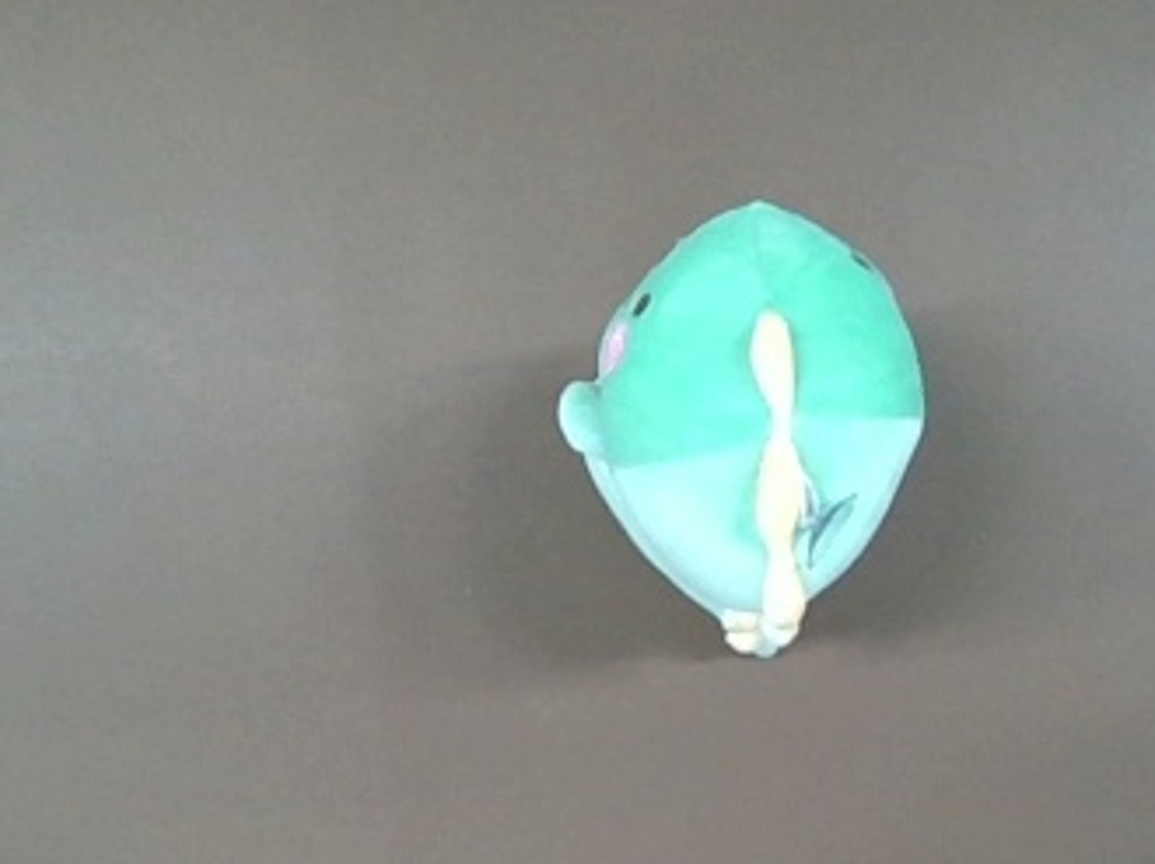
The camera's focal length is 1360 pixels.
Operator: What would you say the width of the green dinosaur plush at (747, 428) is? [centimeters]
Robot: ~11.3 centimeters
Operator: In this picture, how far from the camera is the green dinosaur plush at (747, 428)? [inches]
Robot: ~15.8 inches
